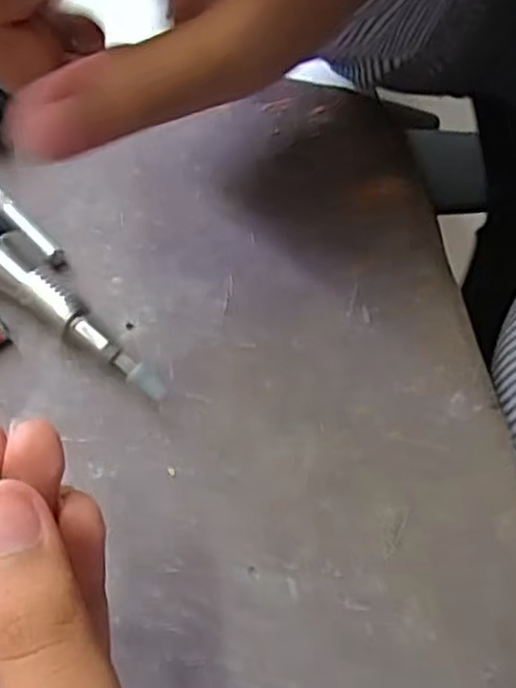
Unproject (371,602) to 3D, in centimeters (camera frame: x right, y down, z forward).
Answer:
(2.8, 6.7, 20.2)

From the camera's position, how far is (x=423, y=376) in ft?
0.81

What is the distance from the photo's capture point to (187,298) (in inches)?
9.73

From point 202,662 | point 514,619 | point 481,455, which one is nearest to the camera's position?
point 202,662

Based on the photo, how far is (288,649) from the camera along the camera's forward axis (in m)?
0.19

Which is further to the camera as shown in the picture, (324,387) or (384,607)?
(324,387)

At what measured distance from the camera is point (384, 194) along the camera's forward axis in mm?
290

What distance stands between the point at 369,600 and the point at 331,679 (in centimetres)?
2.3

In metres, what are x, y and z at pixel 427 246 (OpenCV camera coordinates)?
(0.059, -0.035, 0.276)

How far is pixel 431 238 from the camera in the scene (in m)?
0.28

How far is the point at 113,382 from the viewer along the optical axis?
223 millimetres

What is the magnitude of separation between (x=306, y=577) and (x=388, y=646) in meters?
0.03

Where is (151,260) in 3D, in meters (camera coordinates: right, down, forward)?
(-0.038, -0.029, 0.253)

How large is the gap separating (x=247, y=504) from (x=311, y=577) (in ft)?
0.08

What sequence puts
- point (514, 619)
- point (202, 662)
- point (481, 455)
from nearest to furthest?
1. point (202, 662)
2. point (514, 619)
3. point (481, 455)

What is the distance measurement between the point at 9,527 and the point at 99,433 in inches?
3.69

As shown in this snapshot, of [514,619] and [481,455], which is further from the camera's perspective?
[481,455]

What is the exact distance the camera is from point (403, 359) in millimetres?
248

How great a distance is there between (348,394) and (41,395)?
0.10 m

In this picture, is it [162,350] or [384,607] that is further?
[162,350]

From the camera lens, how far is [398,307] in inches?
10.18

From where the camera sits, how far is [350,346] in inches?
9.74

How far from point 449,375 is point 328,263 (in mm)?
55
